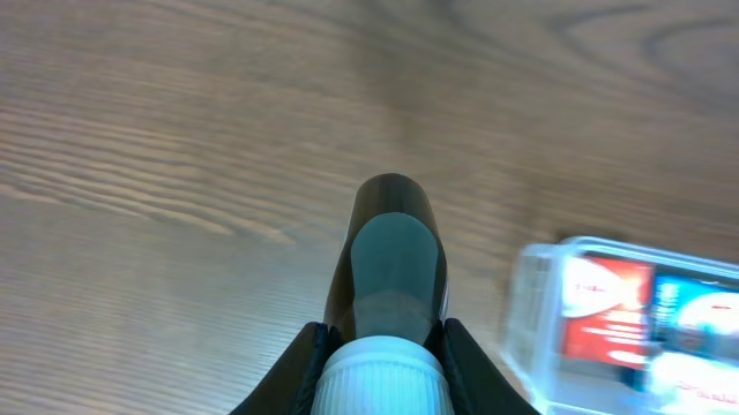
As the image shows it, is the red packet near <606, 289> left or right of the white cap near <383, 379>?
right
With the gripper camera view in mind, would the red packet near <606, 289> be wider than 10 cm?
no
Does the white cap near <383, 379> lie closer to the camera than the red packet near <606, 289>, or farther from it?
closer
